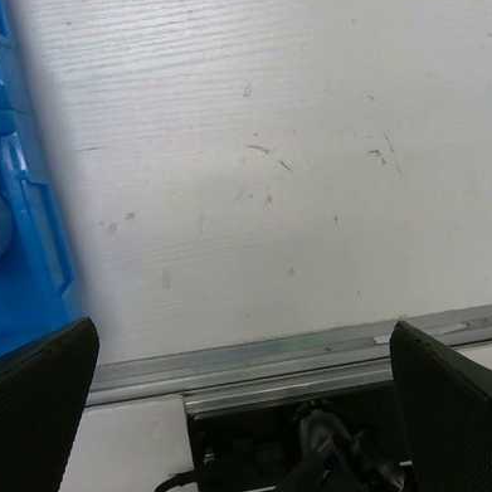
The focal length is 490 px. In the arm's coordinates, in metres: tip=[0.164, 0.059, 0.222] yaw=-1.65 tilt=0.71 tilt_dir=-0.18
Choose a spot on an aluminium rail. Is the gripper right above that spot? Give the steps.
Aluminium rail: pixel (364, 340)
Going straight down, the gripper lands at: (230, 246)
Offset right in the picture ≈ 0.104 m
Offset up in the picture ≈ -0.076 m
Picture right, in the arm's axes = (cos(yaw), sin(yaw)) = (cos(-1.65), sin(-1.65)) = (-0.079, -0.997)
Picture up, in the arm's axes = (-sin(yaw), cos(yaw)) = (0.997, -0.079)
Move = offset right × picture right + offset up × picture up = 0.104 × (-0.079, -0.997) + (-0.076) × (0.997, -0.079) = (-0.084, -0.098) m
New position = tip + move = (0.164, 0.059) + (-0.084, -0.098) = (0.080, -0.039) m
Distance to move = √((-0.084)² + (-0.098)²) = 0.129 m
Lined up (within 0.02 m)? 0.129 ≥ 0.02, so no
